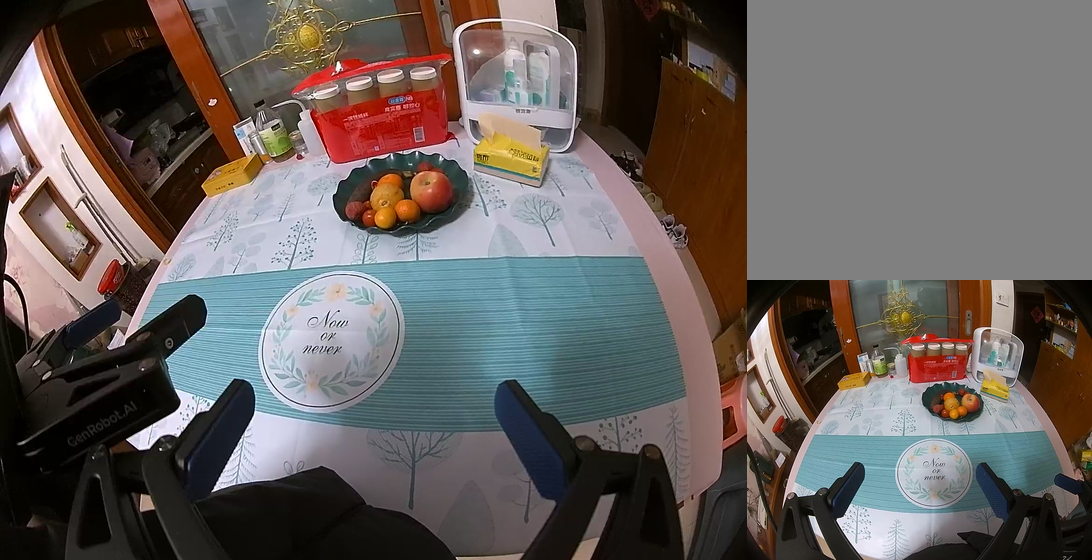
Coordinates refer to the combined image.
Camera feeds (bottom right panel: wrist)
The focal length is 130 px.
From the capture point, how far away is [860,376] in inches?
26.32

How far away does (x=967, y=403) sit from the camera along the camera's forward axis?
0.434 metres

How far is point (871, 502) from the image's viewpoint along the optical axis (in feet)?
0.919

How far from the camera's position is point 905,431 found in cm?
43.0

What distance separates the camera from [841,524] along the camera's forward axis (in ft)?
0.748

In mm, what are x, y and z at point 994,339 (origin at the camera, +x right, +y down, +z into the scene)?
(395, -450, 495)

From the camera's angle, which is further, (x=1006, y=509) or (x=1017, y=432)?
(x=1017, y=432)

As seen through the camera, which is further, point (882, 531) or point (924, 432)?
point (924, 432)

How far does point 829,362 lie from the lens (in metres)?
1.331

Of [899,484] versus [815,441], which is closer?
[899,484]

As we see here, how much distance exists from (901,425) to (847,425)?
0.731 ft

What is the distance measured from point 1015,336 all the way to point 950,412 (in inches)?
21.41

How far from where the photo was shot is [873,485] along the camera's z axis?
1.020 feet

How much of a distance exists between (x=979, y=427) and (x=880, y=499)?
378 mm

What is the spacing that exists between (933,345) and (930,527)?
63.9cm

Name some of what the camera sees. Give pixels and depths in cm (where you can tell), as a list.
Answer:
- green-labelled bottle [879, 362]: 64.4 cm
- yellow tissue pack [995, 388]: 49.2 cm
- white storage case [998, 352]: 50.4 cm
- yellow tin [854, 380]: 64.3 cm
- desk [1034, 413]
- large apple [971, 402]: 42.8 cm

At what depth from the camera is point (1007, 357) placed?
1.596 feet

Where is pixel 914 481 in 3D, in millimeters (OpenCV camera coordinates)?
(-12, 141, 317)
